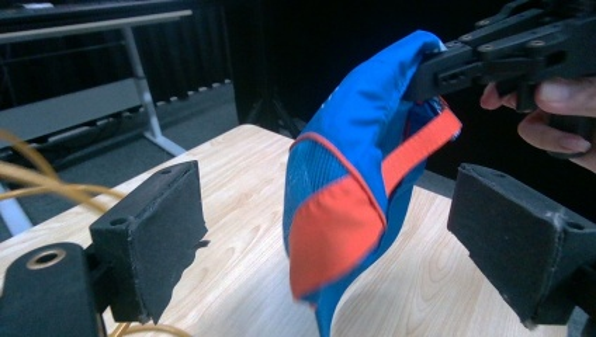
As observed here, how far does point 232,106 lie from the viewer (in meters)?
2.270

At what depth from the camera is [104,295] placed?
0.063 m

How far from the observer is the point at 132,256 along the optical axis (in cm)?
6.4

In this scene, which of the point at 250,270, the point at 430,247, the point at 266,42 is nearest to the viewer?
the point at 250,270

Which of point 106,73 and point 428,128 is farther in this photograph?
point 106,73

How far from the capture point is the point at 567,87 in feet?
0.557

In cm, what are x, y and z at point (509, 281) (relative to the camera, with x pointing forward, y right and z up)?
(7.5, 5.2, -2.8)

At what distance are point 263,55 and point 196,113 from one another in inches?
36.96

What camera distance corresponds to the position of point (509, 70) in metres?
0.165

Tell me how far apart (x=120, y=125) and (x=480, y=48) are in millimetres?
2230

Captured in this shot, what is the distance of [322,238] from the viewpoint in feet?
0.444

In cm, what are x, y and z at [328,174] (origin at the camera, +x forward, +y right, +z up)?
(13.4, 1.3, -0.3)

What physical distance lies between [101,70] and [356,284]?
1923mm

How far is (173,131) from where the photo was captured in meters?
1.955

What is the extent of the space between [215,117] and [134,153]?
59.4cm

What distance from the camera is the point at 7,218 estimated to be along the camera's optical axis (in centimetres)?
125.9

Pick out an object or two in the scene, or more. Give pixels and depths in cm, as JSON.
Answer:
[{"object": "orange brim", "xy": [338, 232], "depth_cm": 13.2}]
